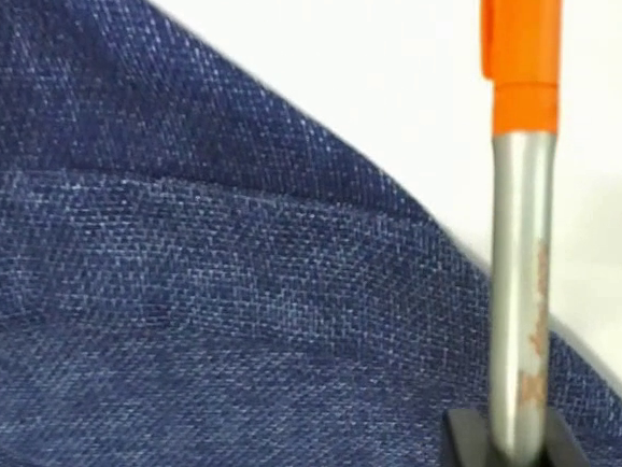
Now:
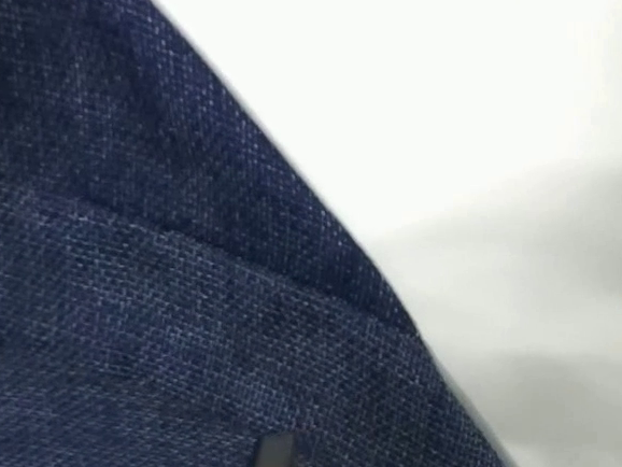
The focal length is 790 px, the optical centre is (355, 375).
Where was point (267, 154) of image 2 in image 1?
[231, 76]
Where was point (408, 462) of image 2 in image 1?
[452, 342]
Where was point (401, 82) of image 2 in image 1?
out of view
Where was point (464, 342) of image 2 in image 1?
[479, 215]
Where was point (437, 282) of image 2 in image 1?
[437, 161]
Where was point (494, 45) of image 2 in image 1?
out of view
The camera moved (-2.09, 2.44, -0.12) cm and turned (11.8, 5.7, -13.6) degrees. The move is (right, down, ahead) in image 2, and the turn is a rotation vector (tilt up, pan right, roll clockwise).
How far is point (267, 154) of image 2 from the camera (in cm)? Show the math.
Same point in image 1: (231, 76)
Lens distortion: small
Corrected for the turn = (231, 76) rotated by (-11.8, -5.7, 13.6) degrees = (212, 218)
Shift in y = 218 - 154 = 64 px
Pixels from centre = 218 - 375 = -157 px
Depth = (focal length · move down - pixels from centre · move ahead) / shift = (790 · 2.44 - (-157) · (-0.12)) / 64 = (1927.6 - 18.84) / 64 = 1908.76 / 64 = 29.8 cm
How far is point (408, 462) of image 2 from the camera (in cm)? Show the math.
Same point in image 1: (452, 342)
Lens distortion: small
Corrected for the turn = (452, 342) rotated by (-11.8, -5.7, 13.6) degrees = (360, 519)
Shift in y = 519 - 462 = 57 px
Pixels from centre = 519 - 375 = 144 px
Depth = (focal length · move down - pixels from centre · move ahead) / shift = (790 · 2.44 - 144 · (-0.12)) / 57 = (1927.6 - (-17.28)) / 57 = 1944.88 / 57 = 34.1 cm
